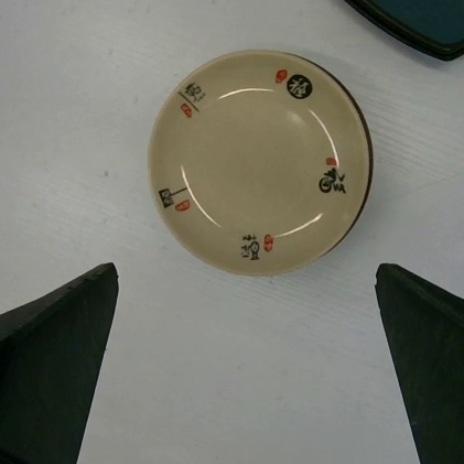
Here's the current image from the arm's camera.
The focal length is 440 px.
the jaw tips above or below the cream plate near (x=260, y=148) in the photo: below
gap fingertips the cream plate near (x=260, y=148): 164 millimetres
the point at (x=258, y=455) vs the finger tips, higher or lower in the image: lower
